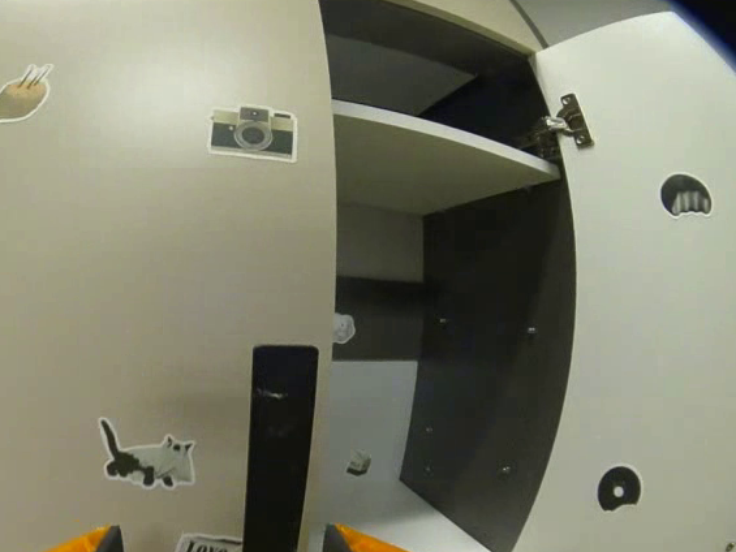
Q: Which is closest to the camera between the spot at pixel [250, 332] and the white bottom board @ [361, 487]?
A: the spot at pixel [250, 332]
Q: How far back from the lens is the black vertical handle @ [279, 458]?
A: 16.9 centimetres
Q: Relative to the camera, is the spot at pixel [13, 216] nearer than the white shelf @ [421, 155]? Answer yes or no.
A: yes
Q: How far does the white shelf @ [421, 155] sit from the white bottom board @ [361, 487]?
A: 48.0 centimetres
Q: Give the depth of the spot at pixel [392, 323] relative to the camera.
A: 56.6 centimetres
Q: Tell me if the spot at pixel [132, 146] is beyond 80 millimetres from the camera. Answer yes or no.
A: yes
